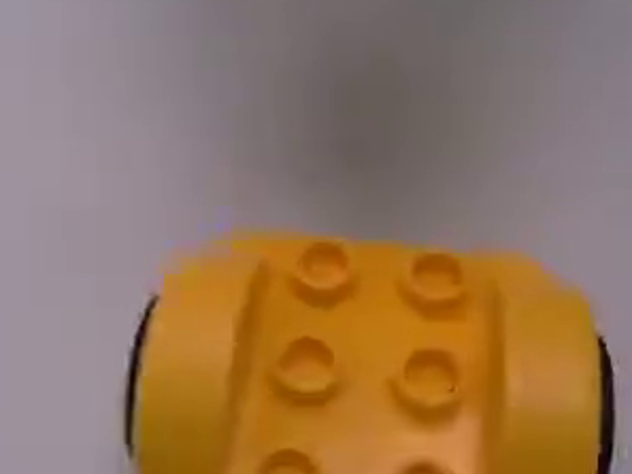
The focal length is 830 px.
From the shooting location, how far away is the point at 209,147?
0.17m

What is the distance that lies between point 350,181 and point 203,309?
6.1 cm

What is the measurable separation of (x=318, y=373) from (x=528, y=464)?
29mm

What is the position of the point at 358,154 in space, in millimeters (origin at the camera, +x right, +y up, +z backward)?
(8, 16, -163)

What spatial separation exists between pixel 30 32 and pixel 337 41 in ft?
0.23

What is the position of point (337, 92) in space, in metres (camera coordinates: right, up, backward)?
(0.004, 0.030, -0.174)

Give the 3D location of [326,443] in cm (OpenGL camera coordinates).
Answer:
(0.1, -2.5, -10.2)

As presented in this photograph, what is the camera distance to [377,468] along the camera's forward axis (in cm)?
10.0

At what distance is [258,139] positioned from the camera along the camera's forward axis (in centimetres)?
16.6

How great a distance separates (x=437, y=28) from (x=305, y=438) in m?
0.11

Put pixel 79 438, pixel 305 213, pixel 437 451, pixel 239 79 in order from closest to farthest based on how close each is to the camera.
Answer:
1. pixel 437 451
2. pixel 79 438
3. pixel 305 213
4. pixel 239 79

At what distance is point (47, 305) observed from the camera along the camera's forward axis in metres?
0.14

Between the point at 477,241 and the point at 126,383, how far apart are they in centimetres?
6.5

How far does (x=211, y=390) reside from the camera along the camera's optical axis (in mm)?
99

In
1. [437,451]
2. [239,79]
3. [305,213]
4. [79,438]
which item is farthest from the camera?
[239,79]

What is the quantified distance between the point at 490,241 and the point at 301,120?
47 millimetres

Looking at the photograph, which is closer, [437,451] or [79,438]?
[437,451]

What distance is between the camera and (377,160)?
0.530 feet

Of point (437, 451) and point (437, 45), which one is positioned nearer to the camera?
point (437, 451)

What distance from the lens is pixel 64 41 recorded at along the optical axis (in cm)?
18.6

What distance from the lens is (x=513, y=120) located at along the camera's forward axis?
6.61 inches

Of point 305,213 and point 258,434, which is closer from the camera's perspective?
point 258,434

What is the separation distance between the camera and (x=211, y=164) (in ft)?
0.53
